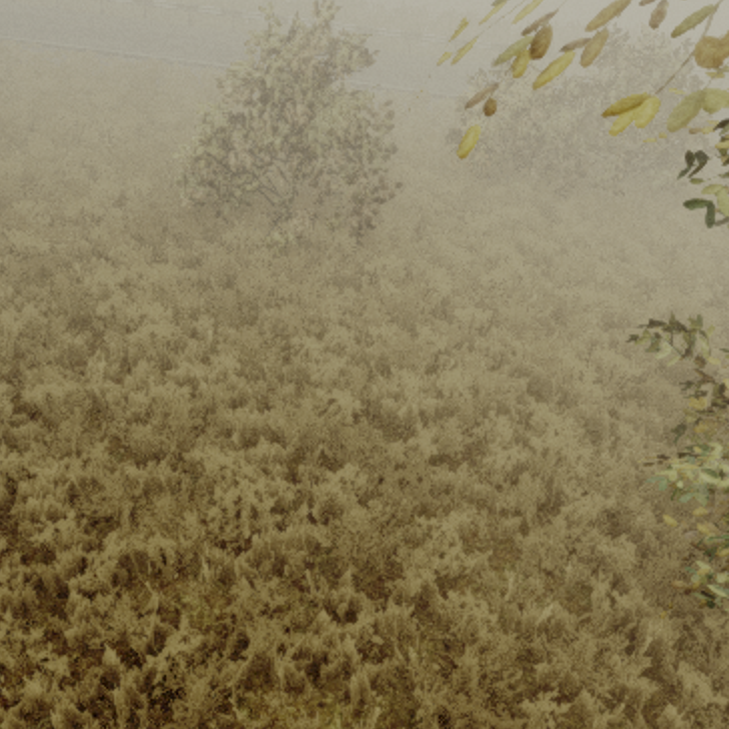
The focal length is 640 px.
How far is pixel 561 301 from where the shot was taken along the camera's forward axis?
10021 millimetres

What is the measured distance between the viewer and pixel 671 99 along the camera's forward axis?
15.7 meters

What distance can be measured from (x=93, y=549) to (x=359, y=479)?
258cm

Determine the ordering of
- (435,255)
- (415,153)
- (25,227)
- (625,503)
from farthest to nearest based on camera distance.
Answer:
(415,153) > (435,255) > (25,227) > (625,503)

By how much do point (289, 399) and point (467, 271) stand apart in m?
4.45

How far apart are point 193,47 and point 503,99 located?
48.0 ft

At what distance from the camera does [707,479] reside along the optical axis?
428cm

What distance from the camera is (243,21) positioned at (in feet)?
96.1

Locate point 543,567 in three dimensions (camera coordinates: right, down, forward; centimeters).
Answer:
(169, 189, 613)

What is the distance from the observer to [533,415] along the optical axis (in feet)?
25.0

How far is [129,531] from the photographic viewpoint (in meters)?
5.94

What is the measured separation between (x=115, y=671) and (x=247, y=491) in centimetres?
172

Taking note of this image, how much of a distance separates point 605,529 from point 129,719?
4.47 meters

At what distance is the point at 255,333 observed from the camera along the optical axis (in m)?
8.05

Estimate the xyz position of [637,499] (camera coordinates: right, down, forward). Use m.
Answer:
(2.82, 1.37, 6.68)

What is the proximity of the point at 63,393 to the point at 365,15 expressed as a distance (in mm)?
29451

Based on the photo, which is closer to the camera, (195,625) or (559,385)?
(195,625)

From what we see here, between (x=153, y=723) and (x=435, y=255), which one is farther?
(x=435, y=255)

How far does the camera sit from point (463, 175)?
14391mm

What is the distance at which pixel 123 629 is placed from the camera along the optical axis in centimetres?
533

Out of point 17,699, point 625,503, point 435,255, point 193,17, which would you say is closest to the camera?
point 17,699

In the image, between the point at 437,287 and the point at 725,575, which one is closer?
the point at 725,575

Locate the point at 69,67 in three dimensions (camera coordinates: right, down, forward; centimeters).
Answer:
(-869, -879, 1843)
